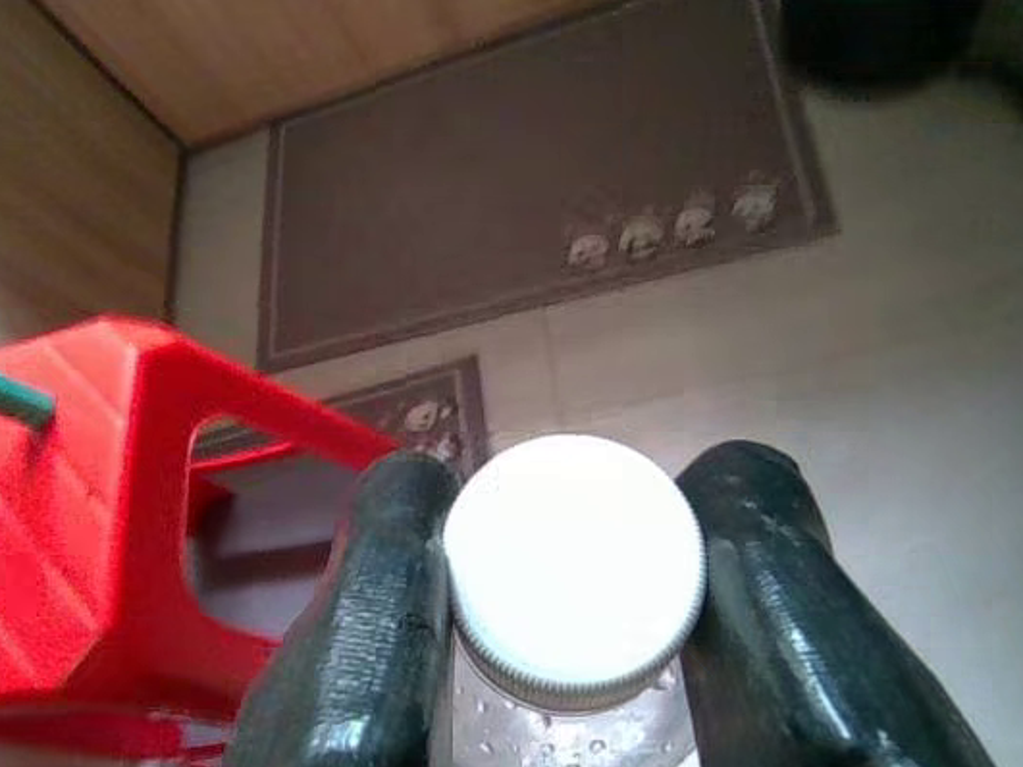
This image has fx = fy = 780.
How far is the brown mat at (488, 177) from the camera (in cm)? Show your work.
True size ≈ 73.4 cm
Endpoints: (265, 232), (799, 103)
Apparent size = √((799 − 265)² + (232 − 103)²) = 549 px
Distance from the camera = focal length × true size / apparent size = 780 × 73.4 / 549 = 104.3 cm
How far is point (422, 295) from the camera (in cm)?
100.8
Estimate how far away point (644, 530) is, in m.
0.079
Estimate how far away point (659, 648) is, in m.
0.074
